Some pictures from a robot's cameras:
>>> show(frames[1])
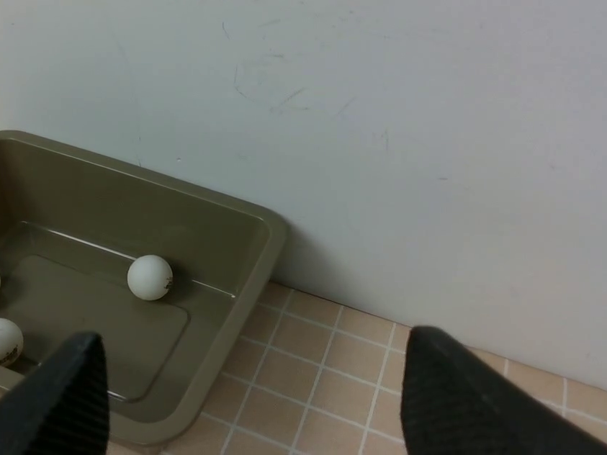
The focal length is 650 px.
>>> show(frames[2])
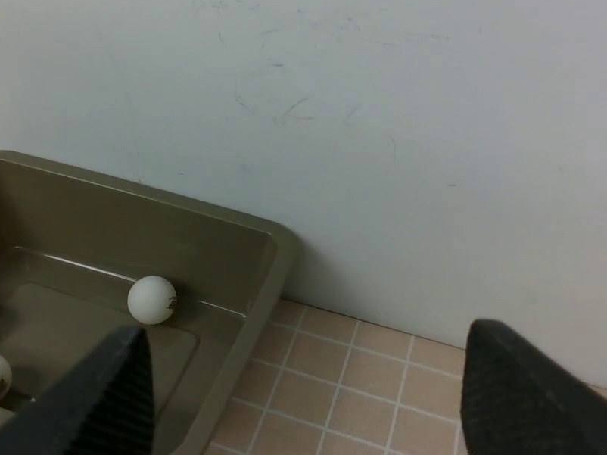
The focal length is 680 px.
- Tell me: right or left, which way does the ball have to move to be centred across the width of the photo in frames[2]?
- Right.
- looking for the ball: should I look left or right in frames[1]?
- Left.
